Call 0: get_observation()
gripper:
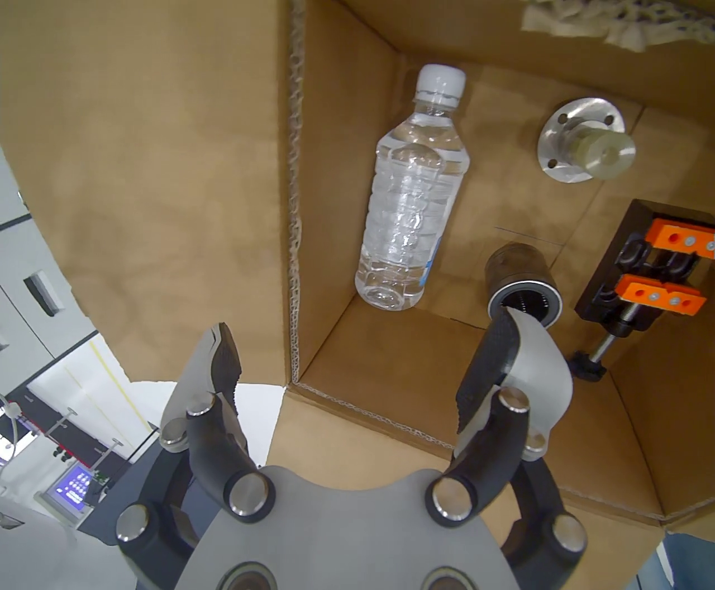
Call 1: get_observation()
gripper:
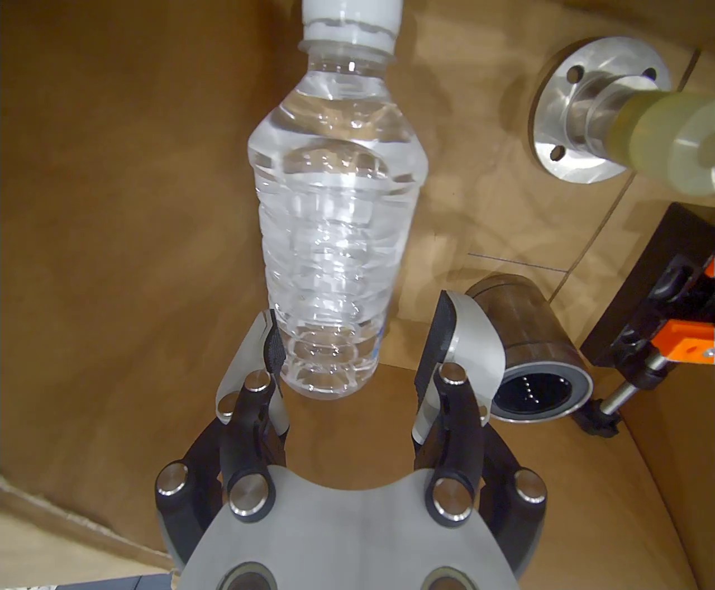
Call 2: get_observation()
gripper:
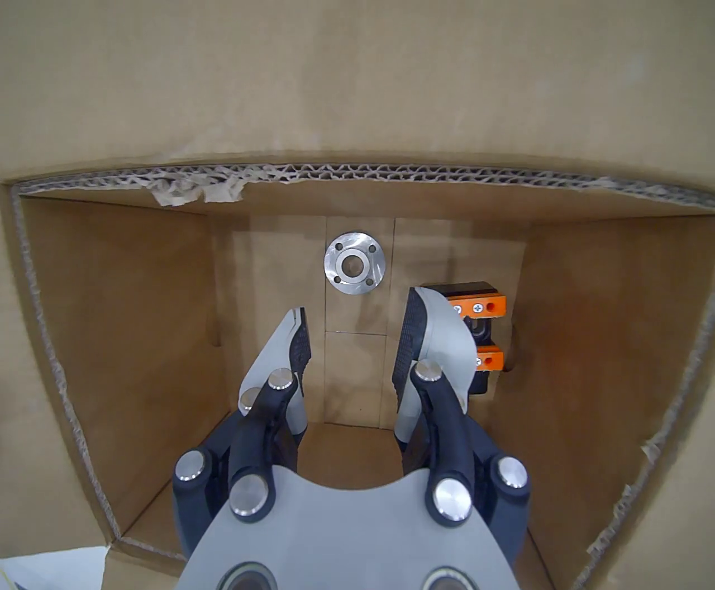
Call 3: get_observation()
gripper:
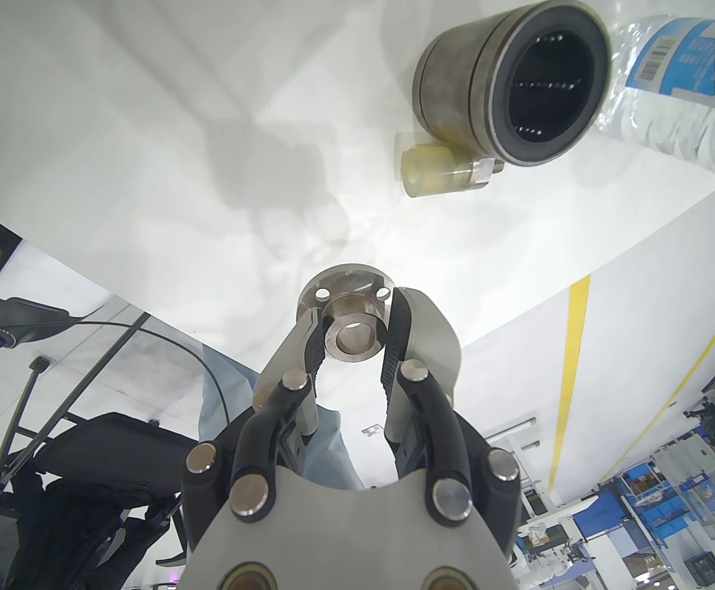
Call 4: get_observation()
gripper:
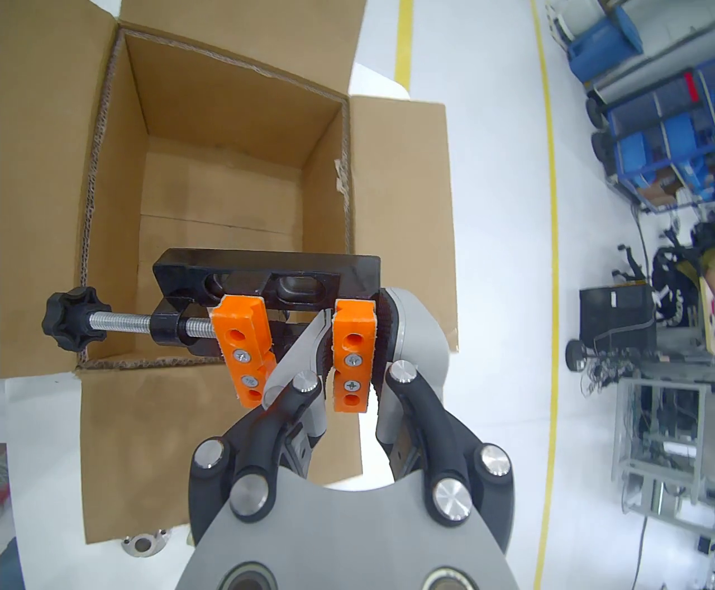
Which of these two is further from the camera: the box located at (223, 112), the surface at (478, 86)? The more distant is the surface at (478, 86).
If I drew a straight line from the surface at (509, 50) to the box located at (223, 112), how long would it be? 261.3 cm or so.
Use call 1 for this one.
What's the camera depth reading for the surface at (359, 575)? I'd say 5.7 cm.
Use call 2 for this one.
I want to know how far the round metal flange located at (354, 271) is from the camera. I'd say 25.7 cm.
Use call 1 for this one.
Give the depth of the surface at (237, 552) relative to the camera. It's roughly 5.7 cm from the lens.
